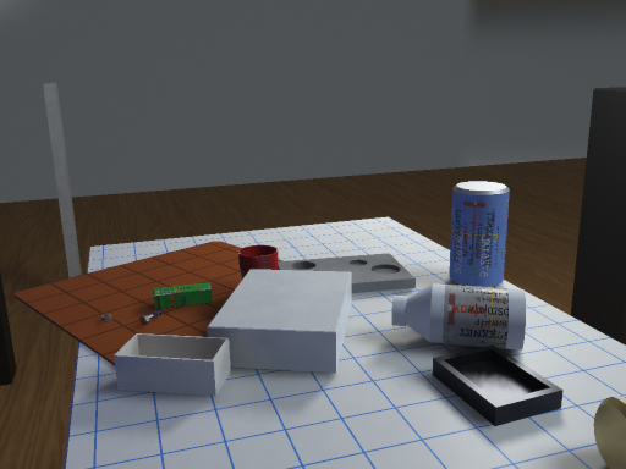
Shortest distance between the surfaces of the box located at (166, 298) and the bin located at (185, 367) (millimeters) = 134
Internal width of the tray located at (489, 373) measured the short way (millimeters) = 51
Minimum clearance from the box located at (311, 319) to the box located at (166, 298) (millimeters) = 44
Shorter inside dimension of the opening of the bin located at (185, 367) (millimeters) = 40
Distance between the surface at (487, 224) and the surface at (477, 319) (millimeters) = 185
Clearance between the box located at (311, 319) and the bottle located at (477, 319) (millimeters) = 47
